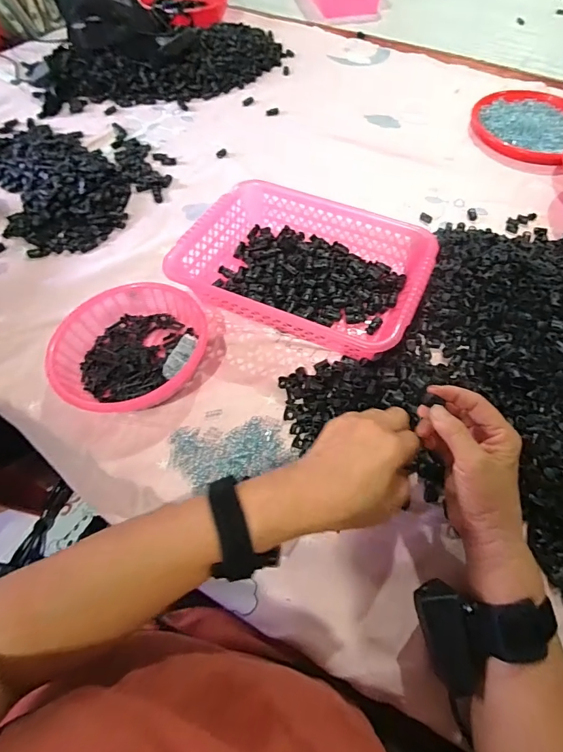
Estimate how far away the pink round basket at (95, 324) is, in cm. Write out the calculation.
Opposite edges: (46, 348), (207, 348)
Physical size ≈ 19.2 cm
Apparent size = 207 - 46 = 161 px
Focal length ≈ 400 px
Depth = focal length × physical size / apparent size = 400 × 19.2 / 161 = 47.7 cm
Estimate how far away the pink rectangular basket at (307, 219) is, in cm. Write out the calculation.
Opposite edges: (193, 224), (417, 308)
Physical size ≈ 32.6 cm
Apparent size = √((417 - 193)² + (308 - 224)²) = 239 px
Depth = focal length × physical size / apparent size = 400 × 32.6 / 239 = 54.6 cm
